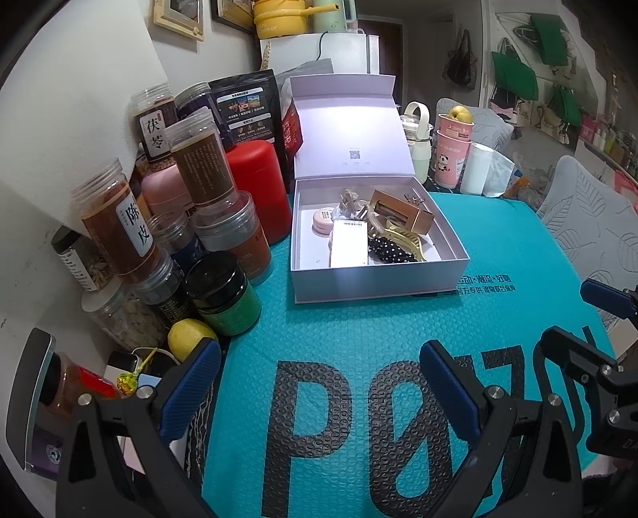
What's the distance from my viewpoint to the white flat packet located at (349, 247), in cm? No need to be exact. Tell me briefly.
Approximately 33cm.
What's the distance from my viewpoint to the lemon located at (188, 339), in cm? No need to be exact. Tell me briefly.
Approximately 22cm.
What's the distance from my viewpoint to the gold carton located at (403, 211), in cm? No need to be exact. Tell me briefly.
Approximately 34cm.
